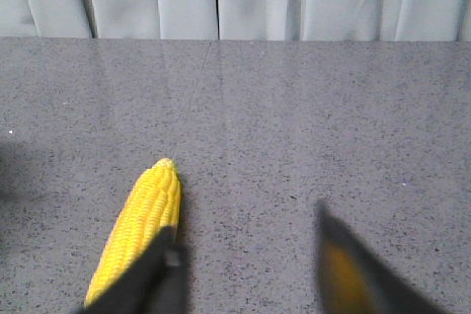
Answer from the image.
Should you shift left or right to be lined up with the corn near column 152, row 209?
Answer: left
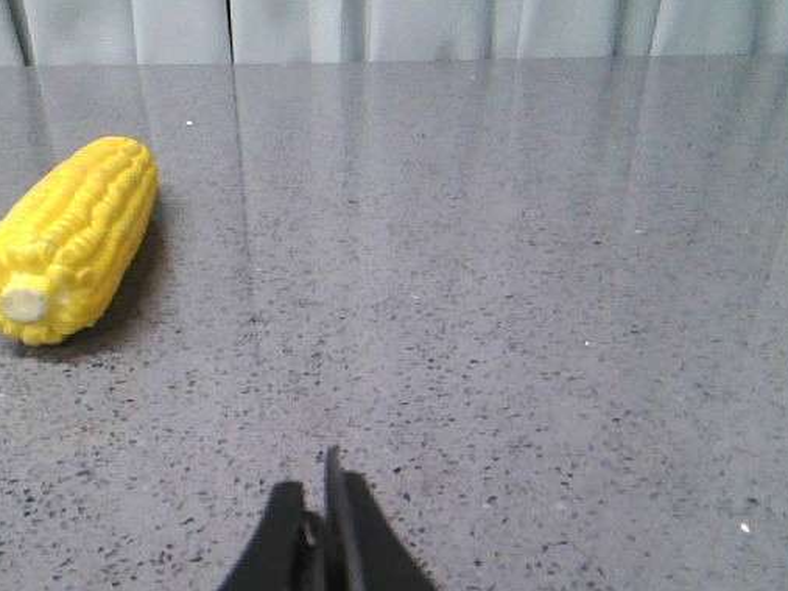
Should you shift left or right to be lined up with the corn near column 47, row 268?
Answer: left
